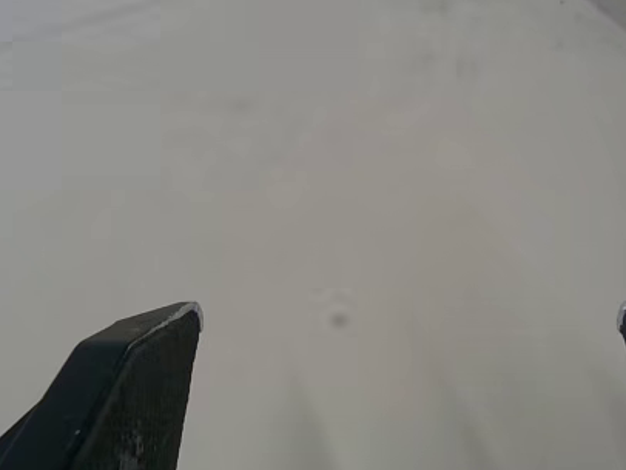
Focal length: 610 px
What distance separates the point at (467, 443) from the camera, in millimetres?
138 mm
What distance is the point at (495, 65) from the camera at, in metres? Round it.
0.23 m
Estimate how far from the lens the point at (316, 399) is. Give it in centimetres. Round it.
15 cm
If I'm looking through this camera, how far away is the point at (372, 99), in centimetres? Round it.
22 cm
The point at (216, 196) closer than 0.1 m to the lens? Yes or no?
No
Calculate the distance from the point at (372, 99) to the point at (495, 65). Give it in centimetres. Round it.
5 cm
